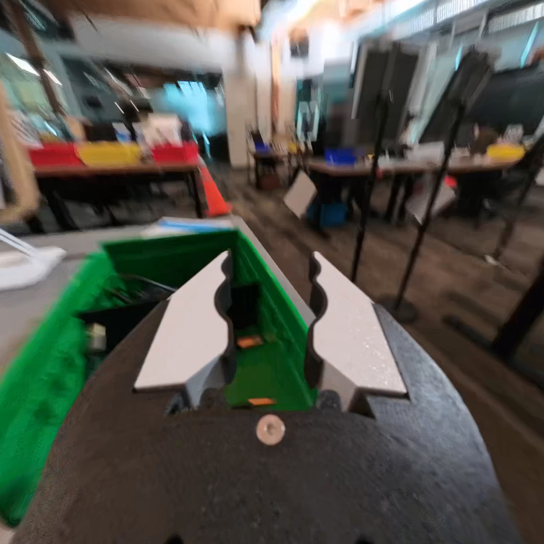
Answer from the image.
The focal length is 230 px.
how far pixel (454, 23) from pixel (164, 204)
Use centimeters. 687.4 centimeters
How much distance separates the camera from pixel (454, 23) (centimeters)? 469.4 centimeters
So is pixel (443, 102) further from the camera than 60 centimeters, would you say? Yes
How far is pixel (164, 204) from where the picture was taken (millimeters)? 3514 millimeters
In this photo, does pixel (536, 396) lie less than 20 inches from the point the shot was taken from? No
